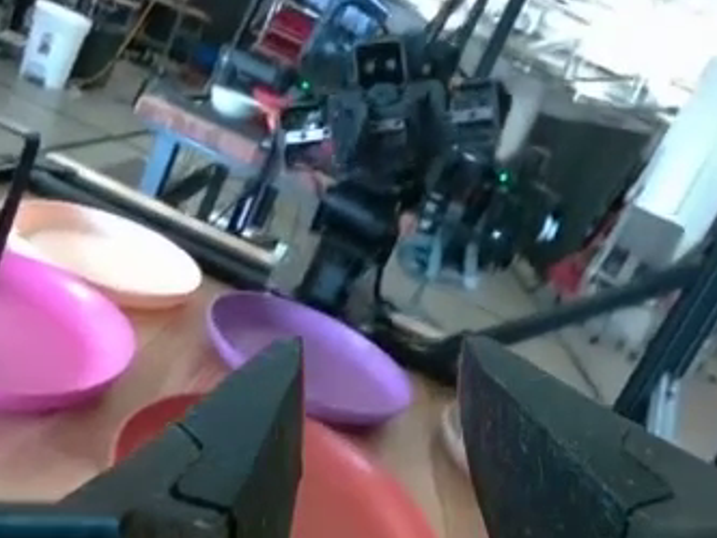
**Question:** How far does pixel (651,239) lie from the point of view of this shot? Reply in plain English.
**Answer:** In this image, the depth of pixel (651,239) is roughly 468.9 cm.

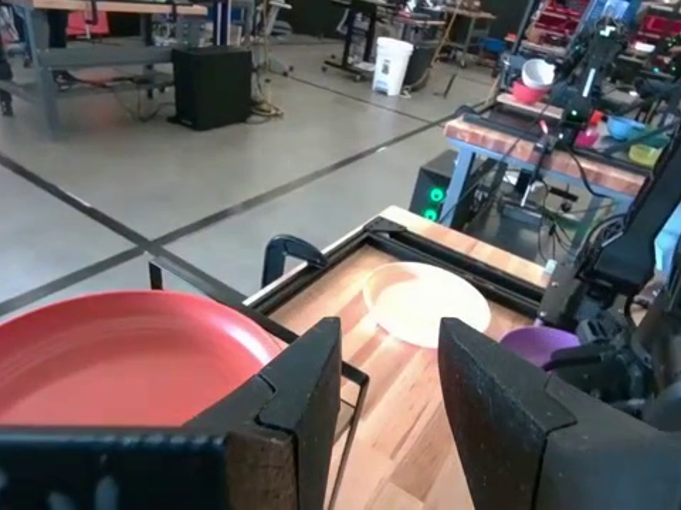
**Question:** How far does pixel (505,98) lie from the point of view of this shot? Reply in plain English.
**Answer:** In this image, the depth of pixel (505,98) is roughly 213.8 cm.

